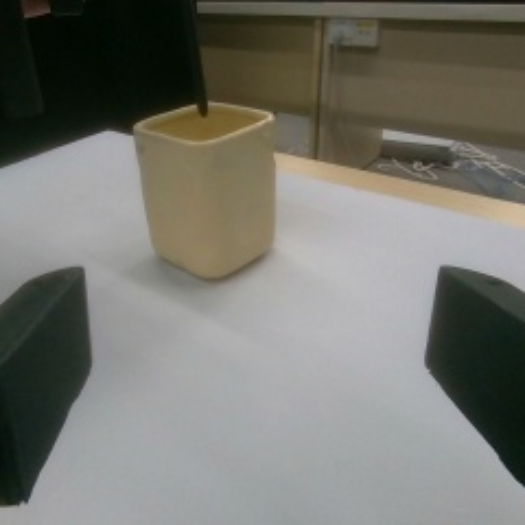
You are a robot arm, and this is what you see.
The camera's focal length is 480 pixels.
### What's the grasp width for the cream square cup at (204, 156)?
About 9.5 cm across.

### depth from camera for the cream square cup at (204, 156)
Roughly 30.1 cm from the viewpoint.

